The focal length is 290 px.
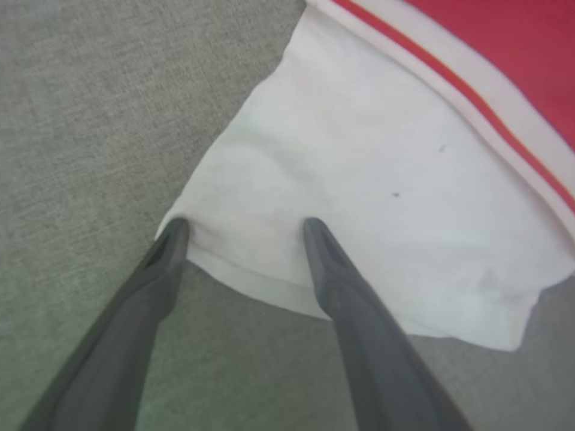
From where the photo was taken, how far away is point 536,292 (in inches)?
5.25

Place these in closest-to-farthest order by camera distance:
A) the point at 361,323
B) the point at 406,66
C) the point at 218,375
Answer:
the point at 361,323 < the point at 218,375 < the point at 406,66

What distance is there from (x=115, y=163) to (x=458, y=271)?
0.137 m

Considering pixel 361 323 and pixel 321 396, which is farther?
pixel 321 396

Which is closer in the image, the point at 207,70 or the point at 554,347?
the point at 207,70

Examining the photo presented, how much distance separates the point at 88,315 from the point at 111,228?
0.092ft

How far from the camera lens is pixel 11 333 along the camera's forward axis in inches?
3.14

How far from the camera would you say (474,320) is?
125mm

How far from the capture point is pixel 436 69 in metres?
0.121

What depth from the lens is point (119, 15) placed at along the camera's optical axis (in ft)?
0.331

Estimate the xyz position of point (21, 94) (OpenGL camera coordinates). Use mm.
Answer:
(-92, 42, -89)

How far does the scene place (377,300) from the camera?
0.247 ft

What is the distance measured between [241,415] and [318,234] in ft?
0.214

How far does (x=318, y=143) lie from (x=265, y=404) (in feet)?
0.308

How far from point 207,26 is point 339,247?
0.321 feet

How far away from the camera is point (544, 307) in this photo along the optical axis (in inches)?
5.43

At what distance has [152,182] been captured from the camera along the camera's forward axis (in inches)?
3.78

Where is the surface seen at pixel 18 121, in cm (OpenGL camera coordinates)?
(-9.1, 3.2, -8.7)

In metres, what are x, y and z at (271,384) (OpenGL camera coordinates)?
(-0.006, -0.057, -0.100)

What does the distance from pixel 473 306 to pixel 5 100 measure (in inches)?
7.56

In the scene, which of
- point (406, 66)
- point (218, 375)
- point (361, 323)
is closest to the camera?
point (361, 323)

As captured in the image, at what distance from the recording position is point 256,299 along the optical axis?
10.1cm

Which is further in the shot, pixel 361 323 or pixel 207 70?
pixel 207 70
